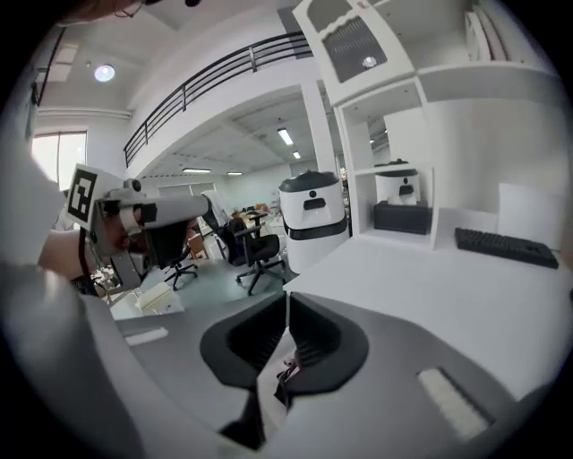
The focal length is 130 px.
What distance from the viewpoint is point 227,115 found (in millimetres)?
1729

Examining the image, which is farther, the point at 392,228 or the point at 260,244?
the point at 260,244

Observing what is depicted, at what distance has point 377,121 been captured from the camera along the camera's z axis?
9.609ft

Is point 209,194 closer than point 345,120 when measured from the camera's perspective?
No

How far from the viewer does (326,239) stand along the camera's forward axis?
1.04 m

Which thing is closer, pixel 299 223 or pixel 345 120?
pixel 345 120

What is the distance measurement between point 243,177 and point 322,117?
14.989ft

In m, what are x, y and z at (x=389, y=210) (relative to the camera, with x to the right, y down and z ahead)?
(0.384, -0.061, 0.442)

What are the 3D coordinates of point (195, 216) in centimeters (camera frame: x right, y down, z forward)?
(-11.2, -1.2, 14.6)

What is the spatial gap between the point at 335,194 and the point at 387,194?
433 millimetres

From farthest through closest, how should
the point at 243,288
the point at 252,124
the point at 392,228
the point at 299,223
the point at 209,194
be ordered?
1. the point at 252,124
2. the point at 243,288
3. the point at 209,194
4. the point at 299,223
5. the point at 392,228

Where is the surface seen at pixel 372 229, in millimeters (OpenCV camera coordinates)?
(350, 15, 510)

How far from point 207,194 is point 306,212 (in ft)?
3.32

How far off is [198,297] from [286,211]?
5.034ft

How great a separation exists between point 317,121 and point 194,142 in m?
2.89

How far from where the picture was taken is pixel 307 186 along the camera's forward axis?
0.97m

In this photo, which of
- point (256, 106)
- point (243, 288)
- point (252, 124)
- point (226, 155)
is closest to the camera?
point (243, 288)

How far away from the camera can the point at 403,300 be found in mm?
202

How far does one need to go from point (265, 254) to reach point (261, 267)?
0.35 m

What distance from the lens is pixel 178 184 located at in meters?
4.63

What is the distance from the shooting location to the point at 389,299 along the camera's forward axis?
0.714 ft

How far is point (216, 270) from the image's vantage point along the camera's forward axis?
6.811ft

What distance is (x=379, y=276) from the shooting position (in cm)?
28.8
